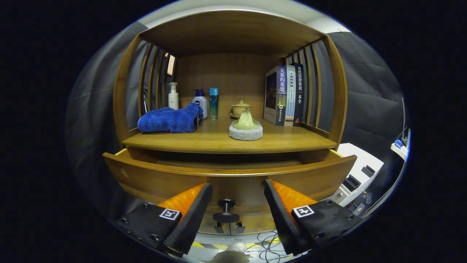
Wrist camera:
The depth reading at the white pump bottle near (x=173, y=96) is 41 centimetres.
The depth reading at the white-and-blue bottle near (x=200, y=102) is 44 centimetres.
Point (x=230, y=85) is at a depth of 49 centimetres.
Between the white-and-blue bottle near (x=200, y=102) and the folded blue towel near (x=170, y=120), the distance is 21 centimetres.
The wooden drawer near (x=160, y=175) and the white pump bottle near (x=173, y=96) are 41 centimetres apart.
